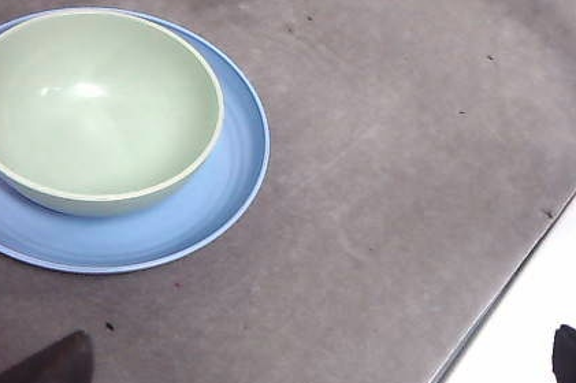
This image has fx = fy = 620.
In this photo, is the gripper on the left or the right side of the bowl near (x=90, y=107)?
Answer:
right
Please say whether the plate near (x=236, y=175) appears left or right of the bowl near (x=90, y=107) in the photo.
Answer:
right
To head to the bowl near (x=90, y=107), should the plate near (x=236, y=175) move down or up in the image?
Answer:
up
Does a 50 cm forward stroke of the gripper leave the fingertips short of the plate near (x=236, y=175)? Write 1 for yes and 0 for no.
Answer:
0
